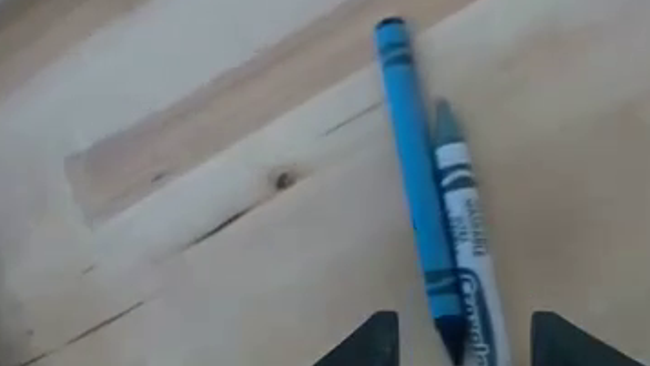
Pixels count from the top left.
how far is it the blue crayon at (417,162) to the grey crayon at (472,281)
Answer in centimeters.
The distance is about 3.3 cm.

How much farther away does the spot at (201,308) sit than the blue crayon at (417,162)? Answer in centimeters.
Looks like 2.5 cm.

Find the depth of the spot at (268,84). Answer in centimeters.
Depth: 17.6 cm.

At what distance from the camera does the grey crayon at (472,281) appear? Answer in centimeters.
It's 14.1 cm away.

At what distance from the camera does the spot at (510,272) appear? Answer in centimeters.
The camera is 14.3 cm from the spot at (510,272).

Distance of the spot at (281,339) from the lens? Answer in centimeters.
Maybe 16.4 cm.

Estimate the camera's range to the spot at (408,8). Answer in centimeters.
Close to 16.2 cm.

